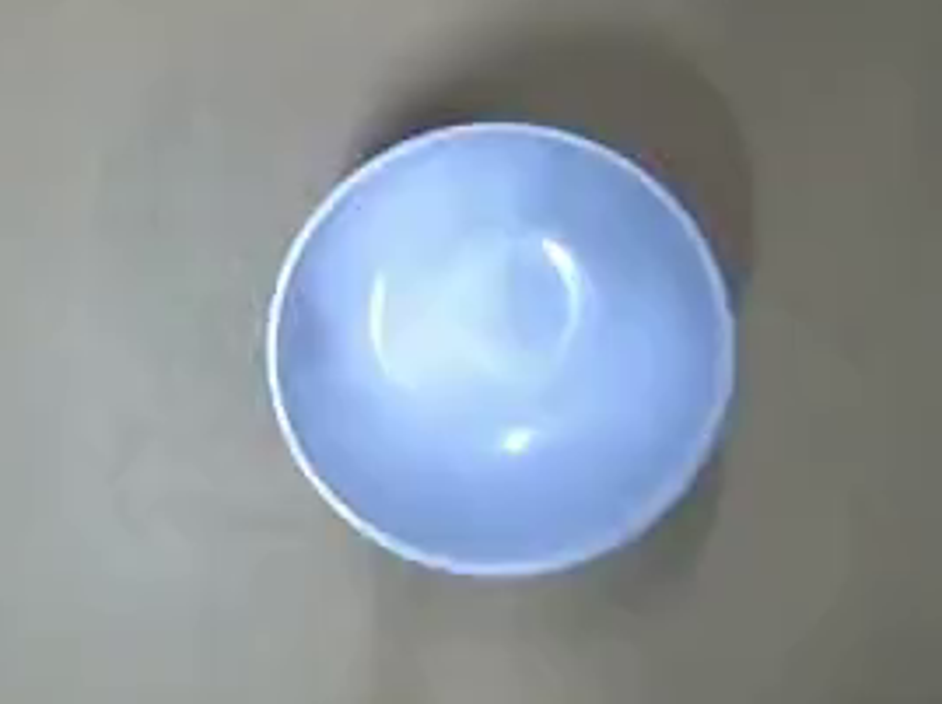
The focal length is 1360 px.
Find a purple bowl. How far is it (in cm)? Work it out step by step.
Position in the image: (506, 352)
Opposite edges: (267, 350), (737, 350)
Size in pixels = 737 - 267 = 470 px
Real size ~ 14.1 cm
Depth = focal length * real size / size in pixels = 1360 * 14.1 / 470 = 40.8 cm
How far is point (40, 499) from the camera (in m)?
0.46
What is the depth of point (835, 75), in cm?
42.4
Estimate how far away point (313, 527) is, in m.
0.46
